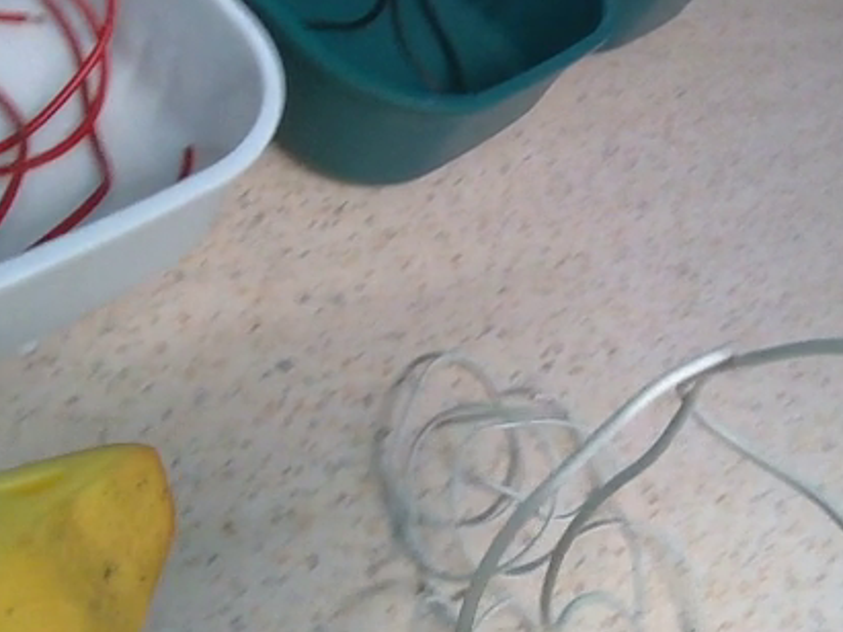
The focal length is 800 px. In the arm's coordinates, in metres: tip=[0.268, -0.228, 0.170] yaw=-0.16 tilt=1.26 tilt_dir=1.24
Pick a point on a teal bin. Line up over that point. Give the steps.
Teal bin: pixel (390, 99)
Where the gripper would land: below the picture
Error right in the picture ≈ -0.013 m
Error up in the picture ≈ 0.157 m
Picture right, in the arm's axes = (cos(yaw), sin(yaw)) = (cos(-0.16), sin(-0.16)) = (0.987, -0.159)
Picture up, in the arm's axes = (-sin(yaw), cos(yaw)) = (0.159, 0.987)
Move = error right · picture right + error up · picture up = -0.013 · (0.987, -0.159) + 0.157 · (0.159, 0.987) = (0.012, 0.157) m
Target = tip + move = (0.268, -0.228) + (0.012, 0.157) = (0.280, -0.071) m
Length of the move = √(0.012² + 0.157²) = 0.157 m
Lined up before moving (within 0.02 m)? 0.157 ≥ 0.02, so no
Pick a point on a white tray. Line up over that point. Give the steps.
White tray: pixel (195, 66)
Where the gripper would land: below the picture
Error right in the picture ≈ -0.073 m
Error up in the picture ≈ 0.173 m
Picture right, in the arm's axes = (cos(yaw), sin(yaw)) = (cos(-0.16), sin(-0.16)) = (0.987, -0.159)
Picture up, in the arm's axes = (-sin(yaw), cos(yaw)) = (0.159, 0.987)
Move = error right · picture right + error up · picture up = -0.073 · (0.987, -0.159) + 0.173 · (0.159, 0.987) = (-0.045, 0.182) m
Target = tip + move = (0.268, -0.228) + (-0.045, 0.182) = (0.223, -0.046) m
Length of the move = √((-0.045)² + 0.182²) = 0.187 m
Lined up before moving (within 0.02 m)? 0.187 ≥ 0.02, so no
